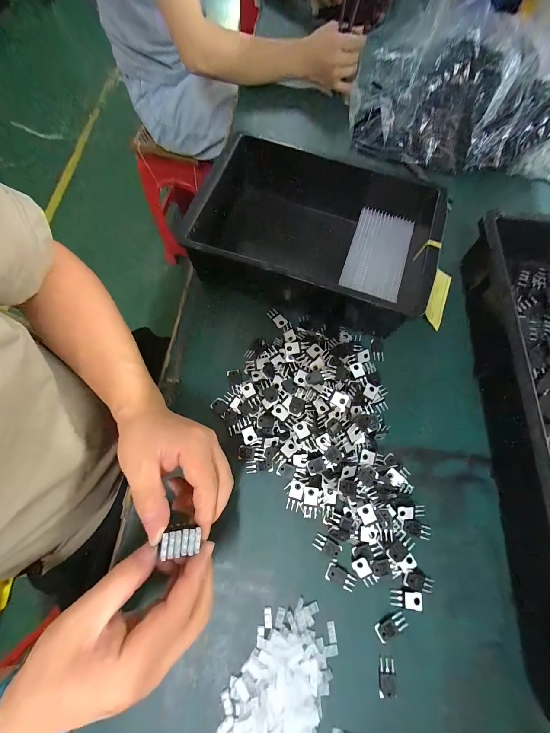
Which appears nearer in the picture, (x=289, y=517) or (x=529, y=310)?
(x=289, y=517)

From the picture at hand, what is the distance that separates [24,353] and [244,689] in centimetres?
36.8

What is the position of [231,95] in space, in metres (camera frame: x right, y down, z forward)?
(-0.097, -0.601, 0.589)

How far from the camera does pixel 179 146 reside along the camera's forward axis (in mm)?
747

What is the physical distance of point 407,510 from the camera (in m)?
0.294

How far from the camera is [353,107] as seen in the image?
466 millimetres

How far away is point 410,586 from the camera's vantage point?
0.901ft

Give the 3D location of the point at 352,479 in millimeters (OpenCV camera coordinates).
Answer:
(83, 122, 287)

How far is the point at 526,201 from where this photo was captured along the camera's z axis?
1.646ft

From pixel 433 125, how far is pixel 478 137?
0.075 meters

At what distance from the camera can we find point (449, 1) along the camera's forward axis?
37.3 cm

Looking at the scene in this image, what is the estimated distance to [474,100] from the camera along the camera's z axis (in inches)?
15.77

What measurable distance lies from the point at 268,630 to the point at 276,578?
4.3cm

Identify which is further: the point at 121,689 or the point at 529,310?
the point at 529,310

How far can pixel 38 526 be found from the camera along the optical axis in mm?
278

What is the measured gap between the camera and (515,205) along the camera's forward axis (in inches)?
19.96

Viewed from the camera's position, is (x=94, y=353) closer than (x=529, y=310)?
Yes

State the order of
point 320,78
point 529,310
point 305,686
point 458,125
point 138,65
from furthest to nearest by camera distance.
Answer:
1. point 138,65
2. point 320,78
3. point 458,125
4. point 529,310
5. point 305,686

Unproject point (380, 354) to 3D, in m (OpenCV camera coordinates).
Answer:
(0.140, -0.016, 0.354)

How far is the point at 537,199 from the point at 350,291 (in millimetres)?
517

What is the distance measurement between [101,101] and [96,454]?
2.244 m

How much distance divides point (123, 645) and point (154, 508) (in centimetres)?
7.8

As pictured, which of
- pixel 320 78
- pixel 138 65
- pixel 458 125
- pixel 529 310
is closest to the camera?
pixel 529 310
